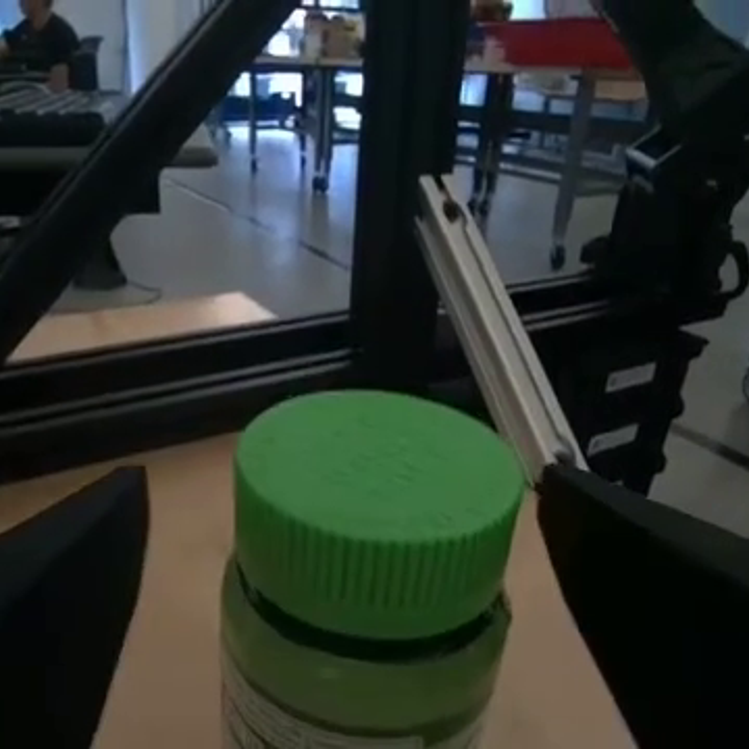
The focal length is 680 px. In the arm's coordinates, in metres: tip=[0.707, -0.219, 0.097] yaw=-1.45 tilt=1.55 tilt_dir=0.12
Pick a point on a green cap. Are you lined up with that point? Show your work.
Green cap: pixel (377, 519)
Going straight down, the gripper lands at: (346, 498)
Error right in the picture ≈ 0.001 m
Error up in the picture ≈ -0.022 m
Picture right, in the arm's axes = (cos(yaw), sin(yaw)) = (cos(-1.45), sin(-1.45)) = (0.121, -0.993)
Picture up, in the arm's axes = (-sin(yaw), cos(yaw)) = (0.993, 0.121)
Move = error right · picture right + error up · picture up = 0.001 · (0.121, -0.993) + (-0.022) · (0.993, 0.121) = (-0.022, -0.004) m
New position = tip + move = (0.707, -0.219) + (-0.022, -0.004) = (0.685, -0.223) m
Length of the move = √((-0.022)² + (-0.004)²) = 0.022 m
Lined up (within 0.02 m)? 0.022 ≥ 0.02, so no
